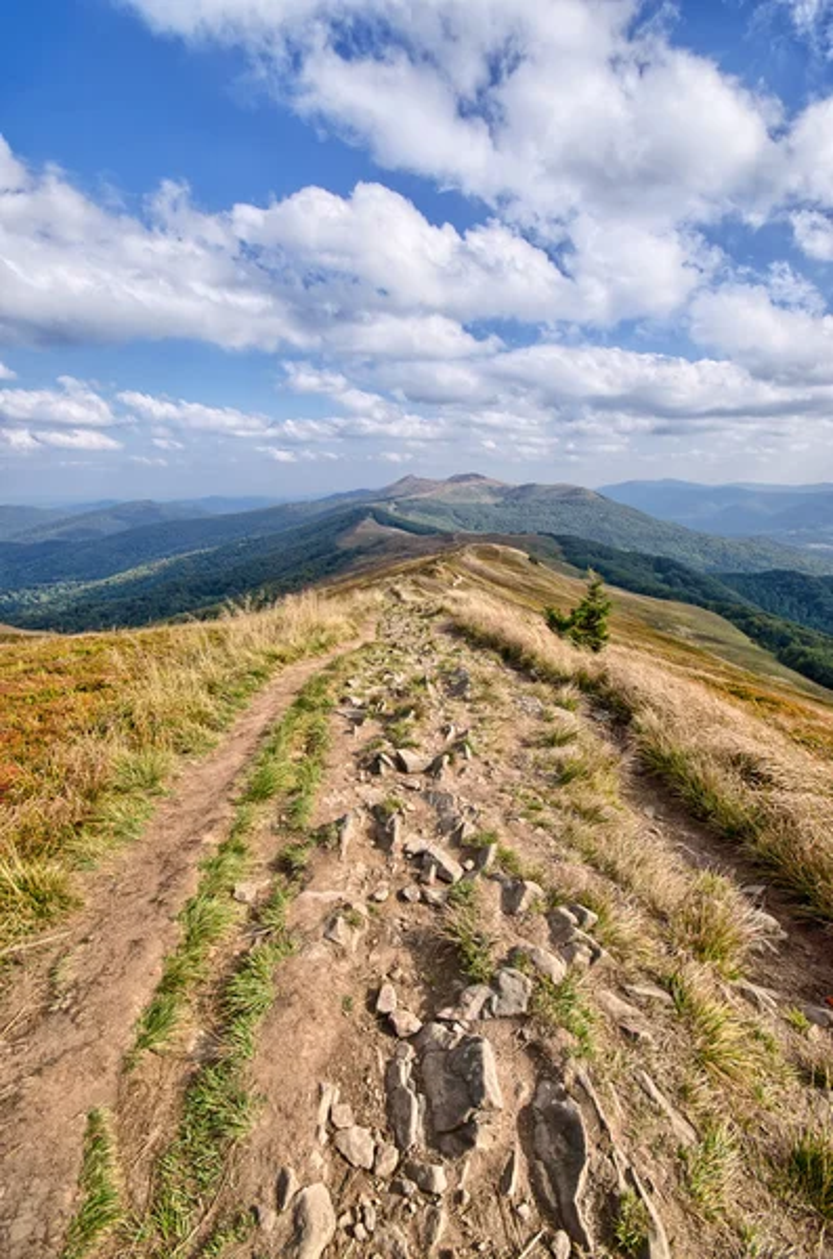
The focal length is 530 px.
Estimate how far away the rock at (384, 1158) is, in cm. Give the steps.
Edges: (390, 1141), (382, 1179)
True span ~ 23.6 cm
Apparent span = sqrt((390 - 382)**2 + (1179 - 1141)**2) = 39 px
Depth = focal length * true span / apparent span = 530 * 23.6 / 39 = 320.7 cm
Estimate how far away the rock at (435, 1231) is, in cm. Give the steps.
Edges: (441, 1204), (429, 1258)
True span ~ 31.4 cm
Apparent span = sqrt((441 - 429)**2 + (1258 - 1204)**2) = 55 px
Depth = focal length * true span / apparent span = 530 * 31.4 / 55 = 302.6 cm
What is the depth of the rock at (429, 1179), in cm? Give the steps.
Edges: (408, 1178), (447, 1178)
True span ~ 23.7 cm
Apparent span = 447 - 408 = 39 px
Depth = focal length * true span / apparent span = 530 * 23.7 / 39 = 322.1 cm
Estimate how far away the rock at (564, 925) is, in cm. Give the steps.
Edges: (561, 906), (561, 944)
True span ~ 36.0 cm
Apparent span = 944 - 906 = 38 px
Depth = focal length * true span / apparent span = 530 * 36.0 / 38 = 502.1 cm
